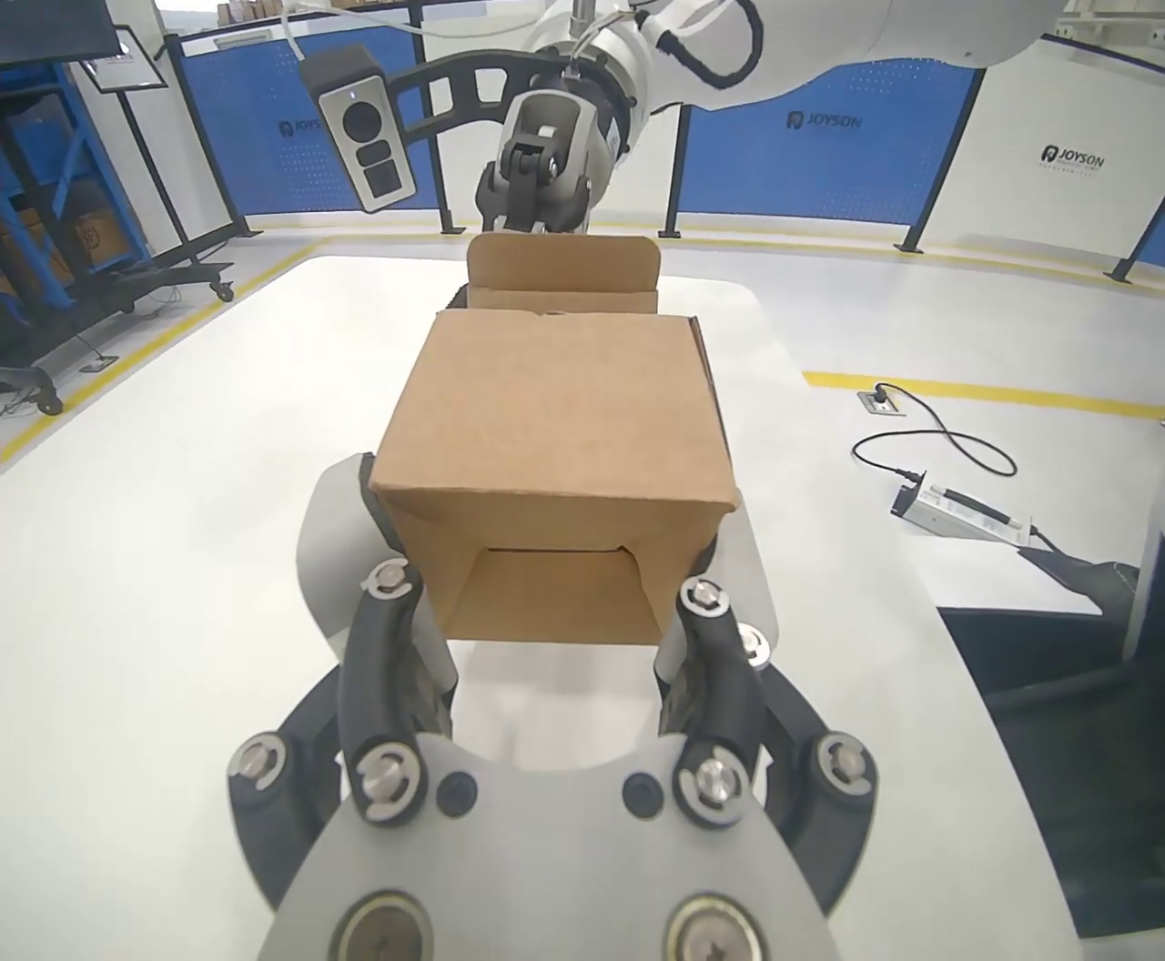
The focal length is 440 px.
Query: The carton: how wide?
Result: 7.8 centimetres
